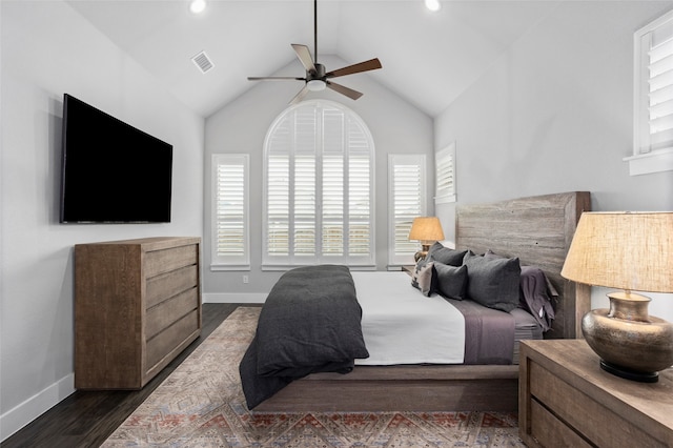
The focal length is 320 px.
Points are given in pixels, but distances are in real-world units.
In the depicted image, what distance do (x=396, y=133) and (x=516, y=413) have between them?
12.1 feet

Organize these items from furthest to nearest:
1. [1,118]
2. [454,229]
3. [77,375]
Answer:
[454,229] → [77,375] → [1,118]

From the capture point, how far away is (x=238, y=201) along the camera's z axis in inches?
182

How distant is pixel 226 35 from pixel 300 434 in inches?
144

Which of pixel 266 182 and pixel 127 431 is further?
pixel 266 182

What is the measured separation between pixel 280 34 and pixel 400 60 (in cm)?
149

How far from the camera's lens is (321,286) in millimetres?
2439

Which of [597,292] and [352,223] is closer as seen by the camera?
[597,292]

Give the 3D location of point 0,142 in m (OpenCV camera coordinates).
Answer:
(-1.88, -0.46, 1.76)

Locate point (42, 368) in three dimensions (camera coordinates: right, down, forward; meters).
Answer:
(-1.88, 0.93, 2.02)

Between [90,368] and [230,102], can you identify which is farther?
[230,102]

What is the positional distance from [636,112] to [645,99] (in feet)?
0.20

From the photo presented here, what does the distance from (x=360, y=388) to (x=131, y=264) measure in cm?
180

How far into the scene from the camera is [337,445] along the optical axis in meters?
1.71

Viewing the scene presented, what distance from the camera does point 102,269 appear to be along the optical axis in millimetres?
2248

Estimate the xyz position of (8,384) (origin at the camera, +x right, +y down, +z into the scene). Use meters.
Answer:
(-1.88, 0.92, 1.81)

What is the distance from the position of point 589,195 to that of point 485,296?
882 mm

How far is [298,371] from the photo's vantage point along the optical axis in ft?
6.15

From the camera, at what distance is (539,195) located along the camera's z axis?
2.36m

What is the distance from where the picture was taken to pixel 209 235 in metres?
4.61

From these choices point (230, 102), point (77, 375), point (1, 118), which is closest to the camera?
point (1, 118)

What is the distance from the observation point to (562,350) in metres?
1.51

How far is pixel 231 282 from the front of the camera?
4.61 m
